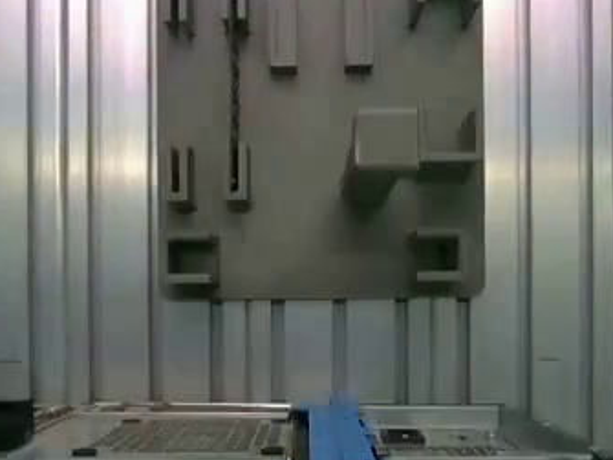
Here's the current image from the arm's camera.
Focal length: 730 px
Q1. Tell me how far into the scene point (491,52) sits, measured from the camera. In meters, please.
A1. Depth: 0.486 m.

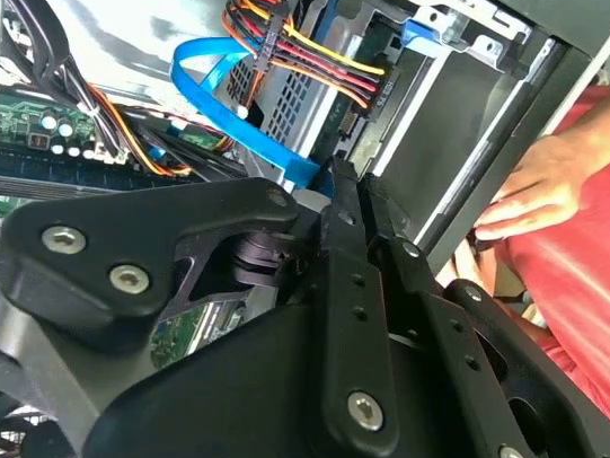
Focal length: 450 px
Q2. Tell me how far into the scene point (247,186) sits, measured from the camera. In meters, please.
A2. Depth: 0.109 m.

